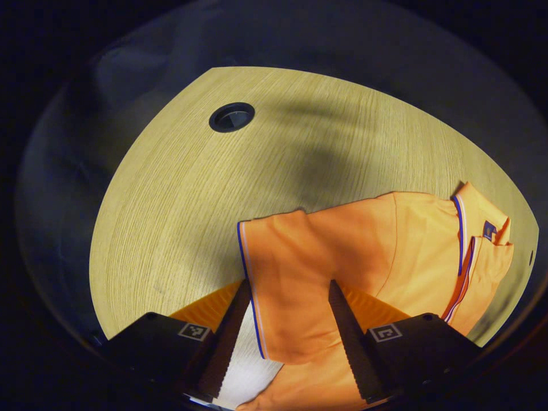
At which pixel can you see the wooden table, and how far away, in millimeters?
(181,188), 169 millimeters

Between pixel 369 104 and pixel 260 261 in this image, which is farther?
pixel 369 104

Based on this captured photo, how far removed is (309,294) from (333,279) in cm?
2.5

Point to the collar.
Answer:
(470,228)

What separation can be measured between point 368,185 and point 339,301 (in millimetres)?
115

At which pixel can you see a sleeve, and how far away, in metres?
(290, 257), 0.143 metres

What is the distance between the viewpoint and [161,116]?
0.21m

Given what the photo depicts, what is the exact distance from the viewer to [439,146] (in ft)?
0.49

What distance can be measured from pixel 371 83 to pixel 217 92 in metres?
0.23

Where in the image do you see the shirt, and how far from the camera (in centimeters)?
(381, 250), 13.4 centimeters

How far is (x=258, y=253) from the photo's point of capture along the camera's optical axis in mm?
146

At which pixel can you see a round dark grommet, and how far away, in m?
(232, 117), 0.189 m

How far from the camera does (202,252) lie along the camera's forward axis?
0.490ft

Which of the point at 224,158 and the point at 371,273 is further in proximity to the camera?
the point at 224,158

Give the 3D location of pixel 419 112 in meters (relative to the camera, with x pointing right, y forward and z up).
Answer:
(0.203, 0.164, 0.155)

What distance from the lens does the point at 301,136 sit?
0.17m

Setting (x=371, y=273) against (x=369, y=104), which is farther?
(x=369, y=104)

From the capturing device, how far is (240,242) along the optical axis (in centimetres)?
14.9

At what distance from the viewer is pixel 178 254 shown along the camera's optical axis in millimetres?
151

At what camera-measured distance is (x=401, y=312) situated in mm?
70

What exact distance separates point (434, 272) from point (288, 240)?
15.6 centimetres

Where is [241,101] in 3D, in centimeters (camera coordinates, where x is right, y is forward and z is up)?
(-4.4, 19.3, 14.7)
